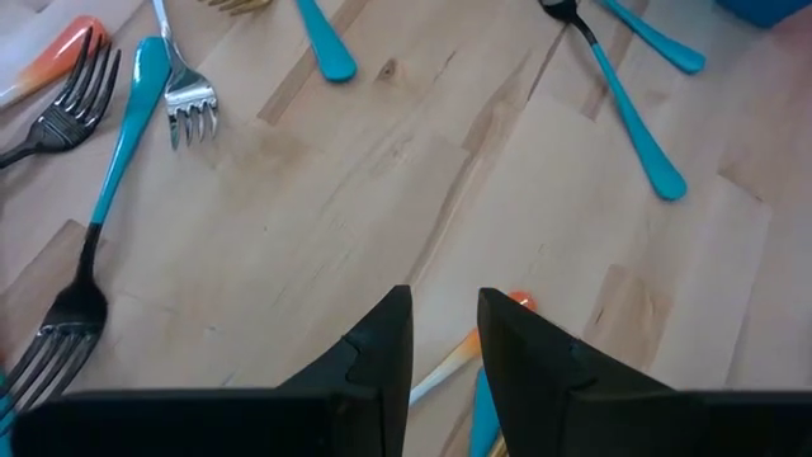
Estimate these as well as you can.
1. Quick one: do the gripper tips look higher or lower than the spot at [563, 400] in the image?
higher
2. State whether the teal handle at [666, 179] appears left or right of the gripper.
right
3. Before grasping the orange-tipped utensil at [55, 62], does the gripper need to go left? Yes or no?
yes
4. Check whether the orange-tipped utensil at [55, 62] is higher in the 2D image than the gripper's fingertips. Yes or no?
yes
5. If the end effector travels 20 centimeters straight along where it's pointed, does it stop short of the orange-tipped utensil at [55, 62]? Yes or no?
no
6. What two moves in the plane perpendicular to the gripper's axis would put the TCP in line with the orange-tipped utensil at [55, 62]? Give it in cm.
left 20.2 centimeters, up 6.6 centimeters
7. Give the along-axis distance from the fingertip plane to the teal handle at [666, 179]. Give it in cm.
15.6 centimeters
